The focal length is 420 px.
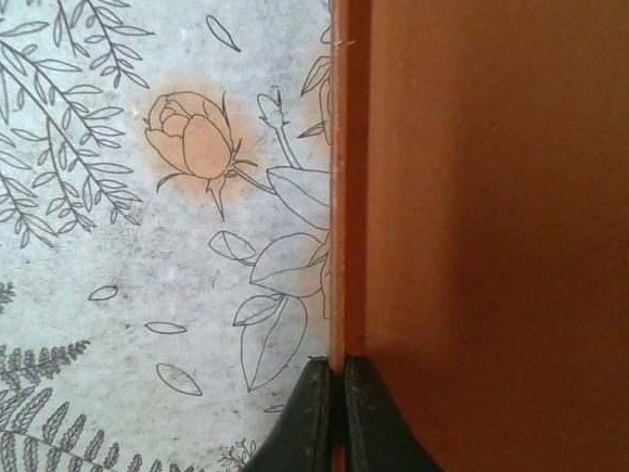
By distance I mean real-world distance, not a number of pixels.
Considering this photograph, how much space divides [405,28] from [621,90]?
0.05 m

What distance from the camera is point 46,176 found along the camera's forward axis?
0.09m

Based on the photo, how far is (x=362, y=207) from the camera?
9.1cm

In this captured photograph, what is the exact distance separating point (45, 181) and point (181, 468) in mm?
74

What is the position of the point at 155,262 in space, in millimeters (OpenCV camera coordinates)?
(-34, 6, 92)

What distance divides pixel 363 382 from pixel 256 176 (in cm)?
4.7

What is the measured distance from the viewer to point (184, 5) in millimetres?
83

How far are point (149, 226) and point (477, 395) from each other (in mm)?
85

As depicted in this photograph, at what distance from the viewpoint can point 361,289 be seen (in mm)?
94

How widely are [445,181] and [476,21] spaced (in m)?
0.03

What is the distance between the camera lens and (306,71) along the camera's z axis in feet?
0.29

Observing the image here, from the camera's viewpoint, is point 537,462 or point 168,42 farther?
point 537,462

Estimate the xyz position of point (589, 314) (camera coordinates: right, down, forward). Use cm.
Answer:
(6.4, 1.8, 9.5)

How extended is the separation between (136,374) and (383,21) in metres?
0.09

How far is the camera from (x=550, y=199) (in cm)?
8.9

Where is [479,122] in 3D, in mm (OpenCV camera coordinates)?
(34, -24, 86)

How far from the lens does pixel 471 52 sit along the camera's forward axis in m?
0.08

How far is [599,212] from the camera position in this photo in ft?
0.29

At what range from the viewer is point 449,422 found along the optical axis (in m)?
0.10
